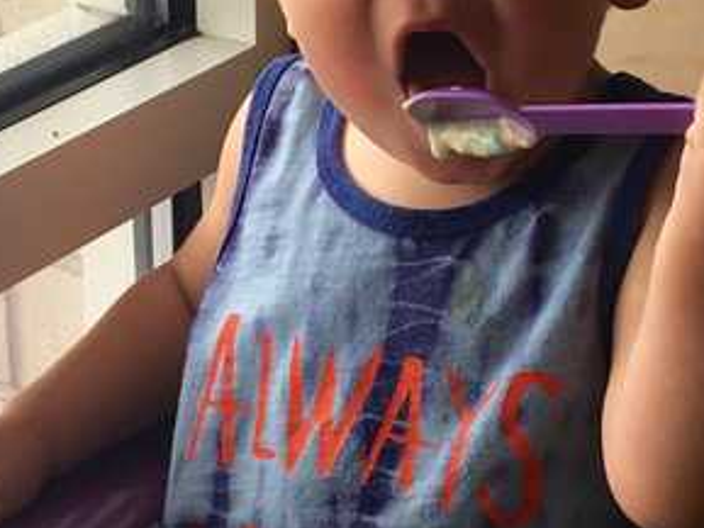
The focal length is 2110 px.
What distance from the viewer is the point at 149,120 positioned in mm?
1202

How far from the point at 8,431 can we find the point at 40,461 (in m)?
0.02

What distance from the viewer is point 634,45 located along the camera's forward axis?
114 centimetres

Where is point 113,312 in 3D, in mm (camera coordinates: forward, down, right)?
(1069, 25, -122)

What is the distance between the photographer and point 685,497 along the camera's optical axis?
2.77 ft

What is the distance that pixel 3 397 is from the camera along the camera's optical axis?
1542 mm

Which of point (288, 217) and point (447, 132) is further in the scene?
point (288, 217)

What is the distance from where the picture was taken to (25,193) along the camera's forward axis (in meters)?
1.12

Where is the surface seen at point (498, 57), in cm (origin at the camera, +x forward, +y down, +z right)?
(87, -8, 6)

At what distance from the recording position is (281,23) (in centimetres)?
130

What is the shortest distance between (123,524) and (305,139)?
0.21 meters

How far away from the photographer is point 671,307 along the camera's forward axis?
0.80 meters

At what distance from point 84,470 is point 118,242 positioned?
37 centimetres

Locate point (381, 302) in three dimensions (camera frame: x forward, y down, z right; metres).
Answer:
(0.95, 0.02, 0.01)

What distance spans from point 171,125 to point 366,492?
36 centimetres

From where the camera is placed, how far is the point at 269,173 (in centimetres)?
103

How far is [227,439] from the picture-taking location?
988 millimetres

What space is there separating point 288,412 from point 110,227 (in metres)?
0.27

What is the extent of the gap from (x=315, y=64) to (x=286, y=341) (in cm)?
15
